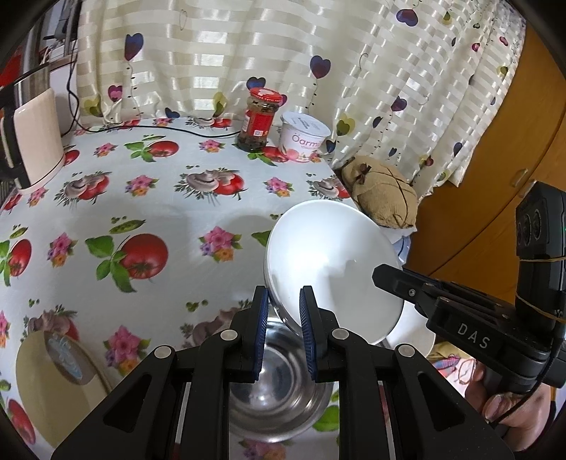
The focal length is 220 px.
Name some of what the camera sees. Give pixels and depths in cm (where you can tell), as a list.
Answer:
- curtain (248, 53): 34.4 cm
- shiny metal bowl (279, 386): 19.5 cm
- yellow plate (53, 382)
- yogurt tub (304, 138): 42.0 cm
- tabletop (106, 212): 24.4 cm
- jar (260, 120): 38.2 cm

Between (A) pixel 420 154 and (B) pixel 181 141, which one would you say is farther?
(A) pixel 420 154

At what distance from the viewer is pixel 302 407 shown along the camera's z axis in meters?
0.184

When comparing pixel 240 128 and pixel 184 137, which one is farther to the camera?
pixel 240 128

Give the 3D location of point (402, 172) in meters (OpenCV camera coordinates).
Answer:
(0.523, -0.280, 0.805)

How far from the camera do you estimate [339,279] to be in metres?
0.182

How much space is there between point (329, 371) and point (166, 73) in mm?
536

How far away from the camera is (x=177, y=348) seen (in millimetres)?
186

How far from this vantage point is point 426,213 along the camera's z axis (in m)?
0.848

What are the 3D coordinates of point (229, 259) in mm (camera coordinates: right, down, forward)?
(-67, 28, 271)

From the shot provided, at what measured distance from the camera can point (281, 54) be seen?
0.368 meters

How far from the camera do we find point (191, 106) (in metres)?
0.434

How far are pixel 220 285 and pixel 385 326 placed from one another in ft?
0.607

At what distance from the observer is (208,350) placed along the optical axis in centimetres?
6.8

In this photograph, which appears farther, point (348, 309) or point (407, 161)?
point (407, 161)

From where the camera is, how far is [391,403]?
0.172 ft

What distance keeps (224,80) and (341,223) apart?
456mm

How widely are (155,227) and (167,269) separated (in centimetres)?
6.8
